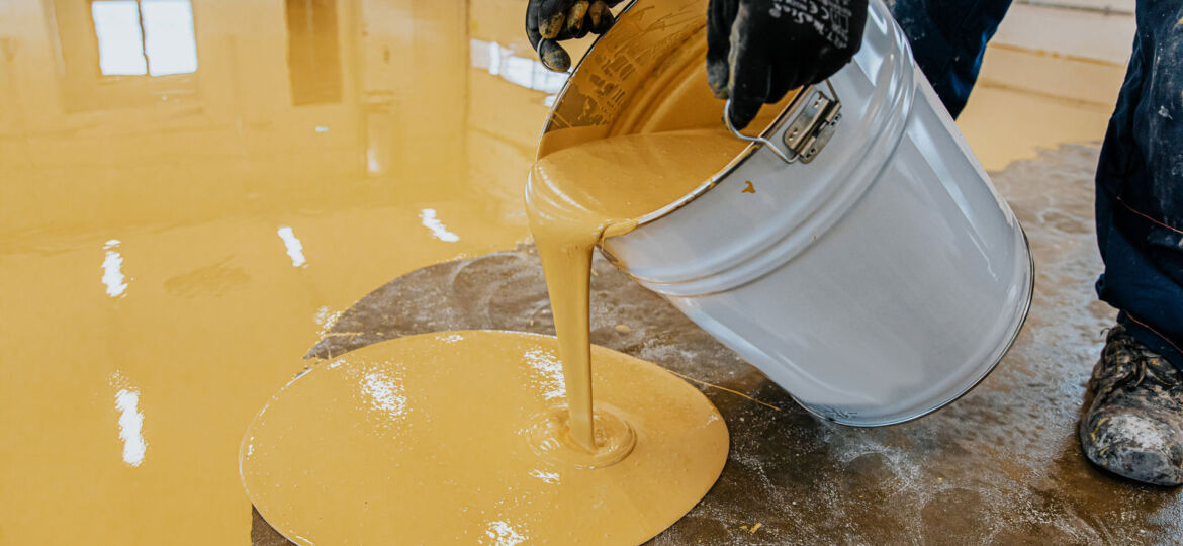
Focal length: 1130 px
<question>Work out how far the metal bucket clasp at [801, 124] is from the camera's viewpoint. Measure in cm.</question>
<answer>109.7 cm</answer>
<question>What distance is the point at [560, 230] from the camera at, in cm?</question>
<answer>127.4 cm</answer>
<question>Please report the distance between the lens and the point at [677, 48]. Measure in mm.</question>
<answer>1515 mm</answer>
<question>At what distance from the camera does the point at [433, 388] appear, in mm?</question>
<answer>1541 mm</answer>
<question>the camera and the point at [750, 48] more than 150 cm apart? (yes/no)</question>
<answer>no</answer>
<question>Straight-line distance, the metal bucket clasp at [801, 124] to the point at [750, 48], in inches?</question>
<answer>4.1 in</answer>
